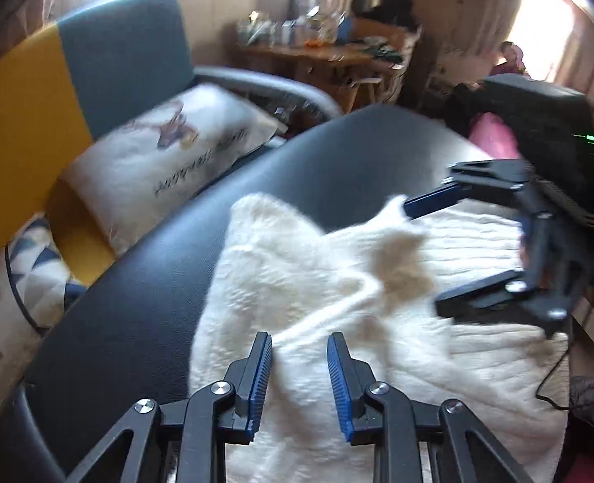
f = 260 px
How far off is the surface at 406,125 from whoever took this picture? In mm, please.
499 mm from the camera.
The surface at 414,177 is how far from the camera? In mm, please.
It's roughly 360 mm from the lens.
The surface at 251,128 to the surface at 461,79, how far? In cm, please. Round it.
The distance is about 243 cm.
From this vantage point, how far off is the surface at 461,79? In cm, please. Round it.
Around 173 cm.
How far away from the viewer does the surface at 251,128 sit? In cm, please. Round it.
61 cm, roughly.
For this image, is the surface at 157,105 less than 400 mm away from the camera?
Nope.
